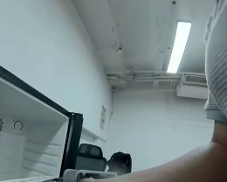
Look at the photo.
Q1. Tell me the distance from the camera to the surface at 105,140. (in centimetres) Say it as you would aloud.
A1. three hundred forty-one centimetres

Q2. Depth of the surface at 172,155 from the viewer? (in centimetres) Say it as you would aloud.
A2. three hundred sixteen centimetres

Q3. From where this photo was taken, how far away is the surface at 127,39? (in centimetres) Say it as you would aloud.
A3. two hundred eighty-five centimetres

Q4. Need depth of the surface at 45,103 from the camera. (in centimetres) Say it as you would aloud.
A4. thirty-five centimetres

Q5. Calculate the distance from the surface at 105,140 to the surface at 45,103. (in centimetres) Say it as you would aloud.
A5. three hundred thirty-one centimetres

Q6. Distance between the surface at 94,122 and the surface at 76,74 please
(in centimetres) Say it as you would aloud.
A6. one hundred seventeen centimetres

